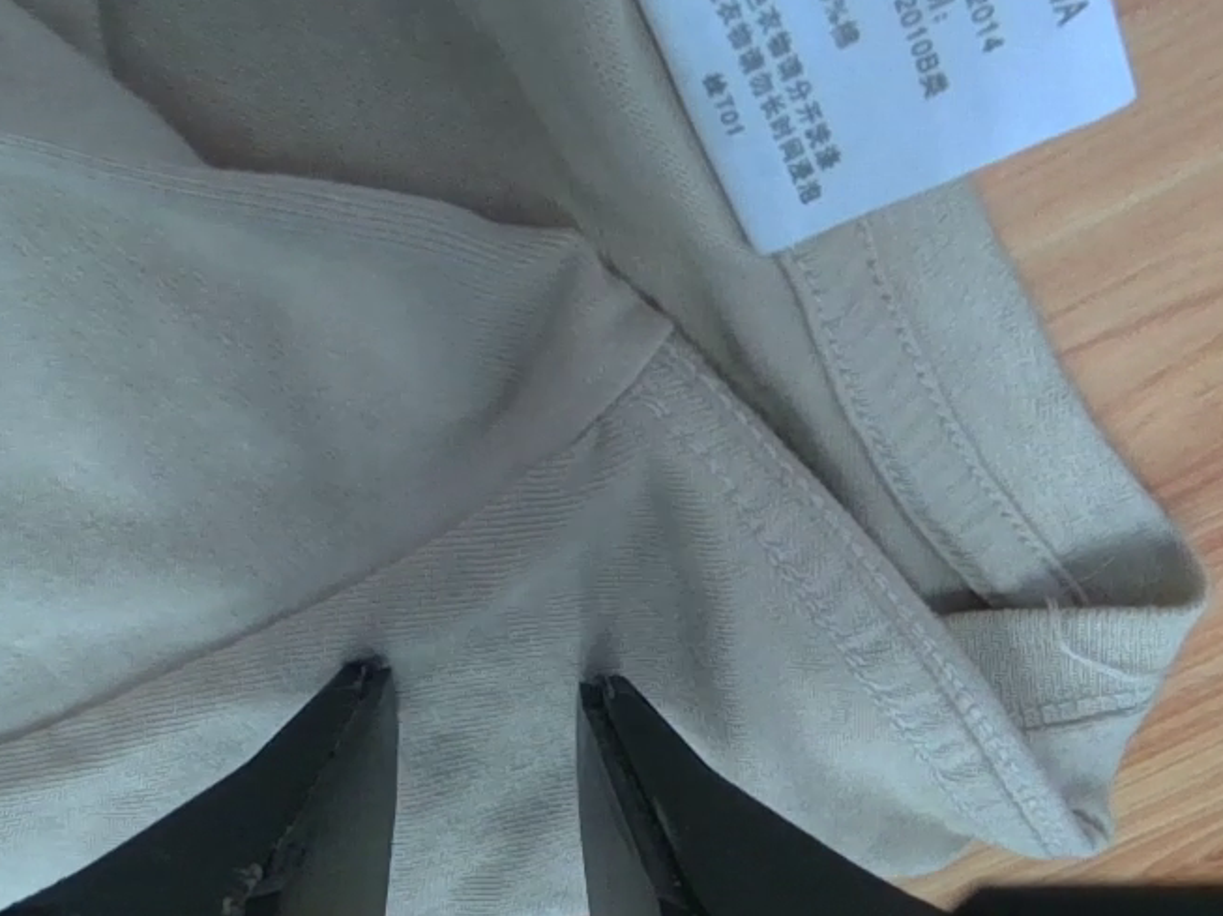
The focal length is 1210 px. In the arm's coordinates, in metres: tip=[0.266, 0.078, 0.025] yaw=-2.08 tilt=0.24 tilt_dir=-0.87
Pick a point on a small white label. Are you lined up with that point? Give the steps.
Small white label: pixel (879, 10)
Going straight down, the gripper lands at: (475, 651)
Error right in the image ≈ 0.042 m
Error up in the image ≈ 0.075 m
Image right, in the arm's axes = (cos(yaw), sin(yaw)) = (cos(-2.08), sin(-2.08)) = (-0.487, -0.873)
Image up, in the arm's axes = (-sin(yaw), cos(yaw)) = (0.873, -0.487)
Move = error right × image right + error up × image up = 0.042 × (-0.487, -0.873) + 0.075 × (0.873, -0.487) = (0.045, -0.073) m
Goal = tip + move = (0.266, 0.078) + (0.045, -0.073) = (0.311, 0.005) m
Length of the move = √(0.045² + (-0.073)²) = 0.086 m
Lined up (within 0.02 m)? 0.086 ≥ 0.02, so no
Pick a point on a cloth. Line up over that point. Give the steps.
Cloth: pixel (45, 310)
Going straight down, the gripper lands at: (475, 651)
Error right in the image ≈ -0.043 m
Error up in the image ≈ 0.052 m
Image right, in the arm's axes = (cos(yaw), sin(yaw)) = (cos(-2.08), sin(-2.08)) = (-0.487, -0.873)
Image up, in the arm's axes = (-sin(yaw), cos(yaw)) = (0.873, -0.487)
Move = error right × image right + error up × image up = -0.043 × (-0.487, -0.873) + 0.052 × (0.873, -0.487) = (0.066, 0.012) m
Goal = tip + move = (0.266, 0.078) + (0.066, 0.012) = (0.332, 0.090) m
Length of the move = √(0.066² + 0.012²) = 0.067 m
Lined up before moving (within 0.02 m)? 0.067 ≥ 0.02, so no
